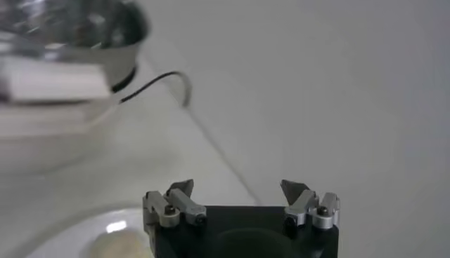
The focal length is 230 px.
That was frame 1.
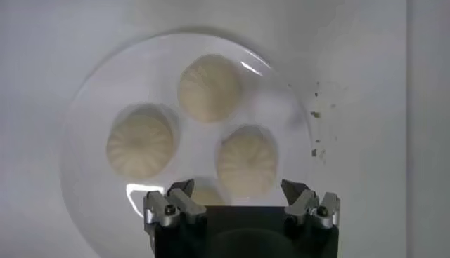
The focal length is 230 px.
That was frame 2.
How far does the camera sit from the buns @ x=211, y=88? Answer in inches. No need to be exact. approx. 11 inches
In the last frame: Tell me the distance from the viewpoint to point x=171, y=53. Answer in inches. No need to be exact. approx. 11 inches
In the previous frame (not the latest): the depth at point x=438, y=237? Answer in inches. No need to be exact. approx. 12 inches
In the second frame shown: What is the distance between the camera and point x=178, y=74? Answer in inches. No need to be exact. approx. 11 inches
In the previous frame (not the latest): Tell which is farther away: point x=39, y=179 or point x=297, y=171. point x=297, y=171
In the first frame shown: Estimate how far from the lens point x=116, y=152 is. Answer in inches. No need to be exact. approx. 15 inches
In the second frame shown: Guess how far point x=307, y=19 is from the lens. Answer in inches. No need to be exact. approx. 12 inches
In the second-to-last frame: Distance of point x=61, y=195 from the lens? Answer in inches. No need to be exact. approx. 12 inches
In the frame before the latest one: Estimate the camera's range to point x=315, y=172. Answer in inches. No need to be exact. approx. 17 inches
